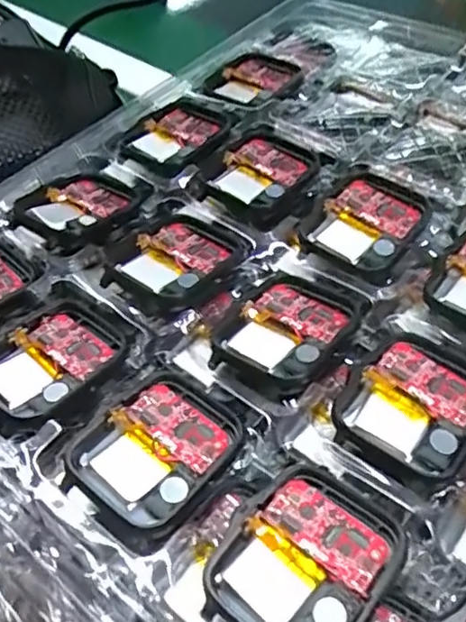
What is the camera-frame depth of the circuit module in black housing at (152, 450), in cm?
16.1
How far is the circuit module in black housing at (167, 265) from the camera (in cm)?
21.0
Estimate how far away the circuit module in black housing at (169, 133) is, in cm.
25.7
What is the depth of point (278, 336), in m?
0.184
